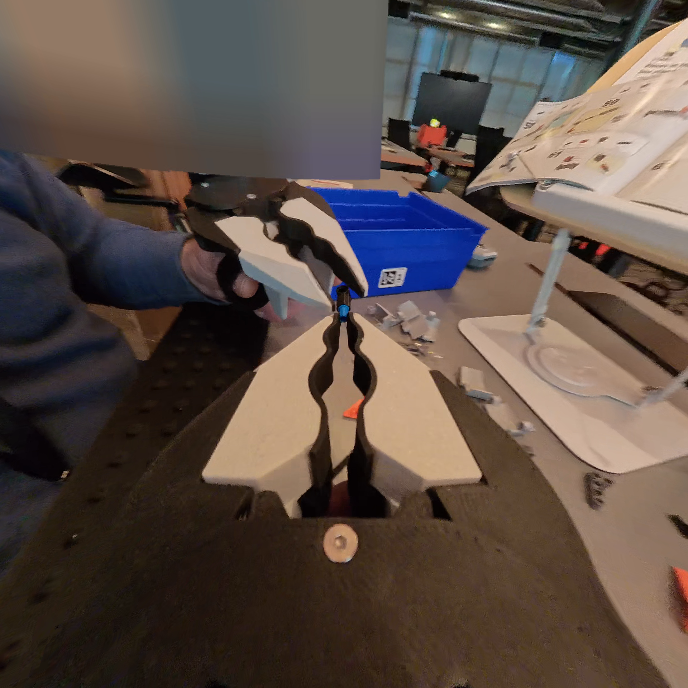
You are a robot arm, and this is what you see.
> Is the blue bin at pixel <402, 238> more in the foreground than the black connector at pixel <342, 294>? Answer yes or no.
no
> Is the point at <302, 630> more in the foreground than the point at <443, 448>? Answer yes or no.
yes
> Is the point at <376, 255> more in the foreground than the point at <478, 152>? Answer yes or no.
yes
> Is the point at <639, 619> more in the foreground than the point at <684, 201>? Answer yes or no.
yes
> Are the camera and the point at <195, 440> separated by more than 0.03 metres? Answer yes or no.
yes
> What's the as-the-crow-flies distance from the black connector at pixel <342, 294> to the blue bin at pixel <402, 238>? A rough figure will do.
about 0.25 metres
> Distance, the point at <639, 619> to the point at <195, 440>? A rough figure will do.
about 0.27 metres
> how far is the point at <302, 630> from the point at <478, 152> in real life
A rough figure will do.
about 3.03 metres
